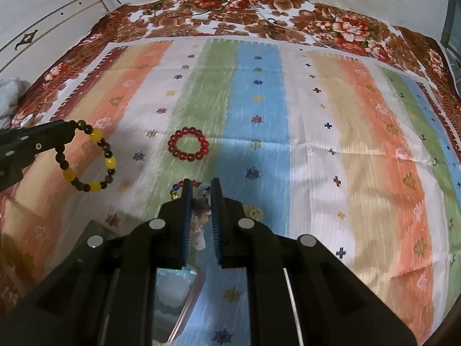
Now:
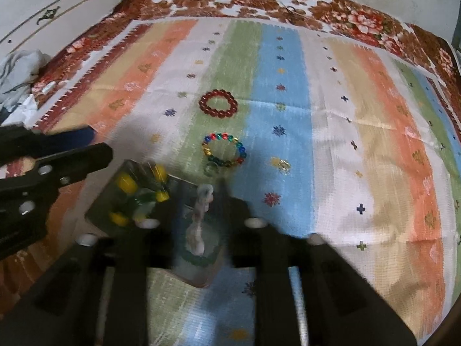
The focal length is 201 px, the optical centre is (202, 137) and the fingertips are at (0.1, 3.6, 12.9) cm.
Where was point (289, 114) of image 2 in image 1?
[265, 152]
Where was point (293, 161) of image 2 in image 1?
[266, 209]
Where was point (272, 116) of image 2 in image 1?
[245, 156]
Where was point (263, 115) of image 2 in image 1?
[236, 155]
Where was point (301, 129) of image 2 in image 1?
[277, 170]
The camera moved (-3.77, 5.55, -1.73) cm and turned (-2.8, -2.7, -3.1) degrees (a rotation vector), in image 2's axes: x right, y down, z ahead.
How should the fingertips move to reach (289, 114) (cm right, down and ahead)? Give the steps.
In image 1: (265, 152)
Lens distortion: too large to triangulate
Depth by eye: about 32.8 cm
Right of the camera: about 15.2 cm
Down from the camera: about -4.1 cm
Offset = (right, down, depth) - fingertips = (15.2, -4.1, 32.8) - (0.1, 3.6, 12.9) = (15.1, -7.7, 19.9) cm
Between the fingers? no
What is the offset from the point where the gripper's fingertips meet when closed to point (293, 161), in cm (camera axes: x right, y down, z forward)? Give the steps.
In image 1: (266, 209)
Lens distortion: too large to triangulate
Depth by eye: about 27.0 cm
Right of the camera: about 13.2 cm
Down from the camera: about 3.5 cm
Offset = (right, down, depth) - fingertips = (13.2, 3.5, 27.0) - (0.1, 3.6, 12.9) = (13.1, -0.1, 14.1) cm
Between the fingers? no
